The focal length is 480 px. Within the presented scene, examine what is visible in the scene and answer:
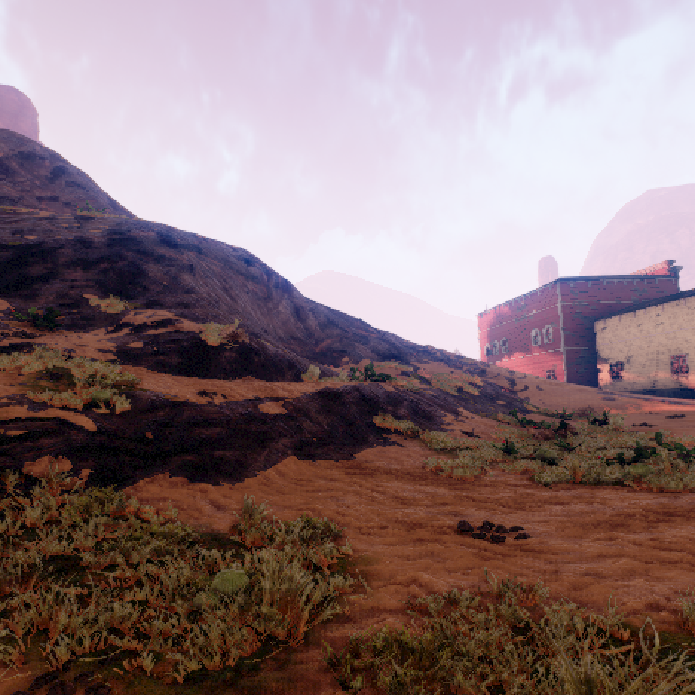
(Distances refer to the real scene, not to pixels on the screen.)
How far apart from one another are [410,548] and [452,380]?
17.1 metres

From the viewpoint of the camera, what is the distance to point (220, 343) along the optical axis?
11.5 metres

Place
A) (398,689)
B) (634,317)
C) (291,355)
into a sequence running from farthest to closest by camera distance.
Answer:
(634,317) > (291,355) > (398,689)

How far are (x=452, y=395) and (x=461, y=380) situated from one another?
16.6 ft

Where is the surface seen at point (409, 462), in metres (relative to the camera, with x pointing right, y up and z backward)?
(1.02, -1.97, -7.92)

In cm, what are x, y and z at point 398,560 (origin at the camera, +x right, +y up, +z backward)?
(39, -167, -359)

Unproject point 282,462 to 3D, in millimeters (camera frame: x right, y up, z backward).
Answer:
(-937, -1670, -6642)

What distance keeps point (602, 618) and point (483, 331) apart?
57.8 meters

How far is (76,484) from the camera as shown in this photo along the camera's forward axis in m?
4.66

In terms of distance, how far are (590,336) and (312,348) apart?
31082 mm

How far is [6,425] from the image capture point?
523cm

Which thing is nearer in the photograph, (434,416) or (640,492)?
(640,492)

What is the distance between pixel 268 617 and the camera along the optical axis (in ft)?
8.27

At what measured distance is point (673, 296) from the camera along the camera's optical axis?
35826 millimetres

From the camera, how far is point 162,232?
20.2 metres

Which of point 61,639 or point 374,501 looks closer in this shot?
point 61,639

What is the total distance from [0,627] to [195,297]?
47.1 ft

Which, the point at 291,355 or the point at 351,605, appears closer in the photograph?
the point at 351,605

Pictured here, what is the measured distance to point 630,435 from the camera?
37.9 feet

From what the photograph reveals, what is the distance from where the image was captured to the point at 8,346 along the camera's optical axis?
830 centimetres

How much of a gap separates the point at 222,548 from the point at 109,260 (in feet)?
45.5

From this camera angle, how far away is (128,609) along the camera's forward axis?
259cm

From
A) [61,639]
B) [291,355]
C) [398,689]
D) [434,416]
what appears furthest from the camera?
[291,355]
